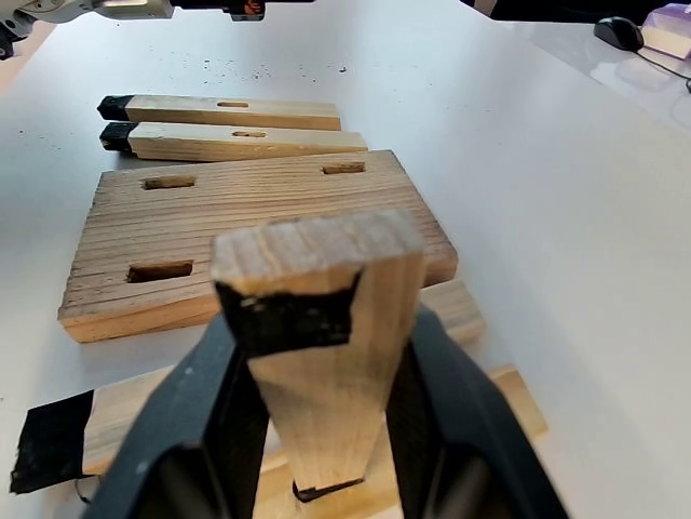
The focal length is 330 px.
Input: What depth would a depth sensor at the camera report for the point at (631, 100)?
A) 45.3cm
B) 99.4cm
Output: A)
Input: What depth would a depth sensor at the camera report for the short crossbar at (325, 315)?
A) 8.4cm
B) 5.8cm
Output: B)
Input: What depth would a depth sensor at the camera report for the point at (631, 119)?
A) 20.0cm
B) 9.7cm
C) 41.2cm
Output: C)
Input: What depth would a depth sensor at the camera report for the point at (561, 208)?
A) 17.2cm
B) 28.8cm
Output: B)
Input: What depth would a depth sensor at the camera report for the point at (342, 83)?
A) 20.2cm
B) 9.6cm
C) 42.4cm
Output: C)
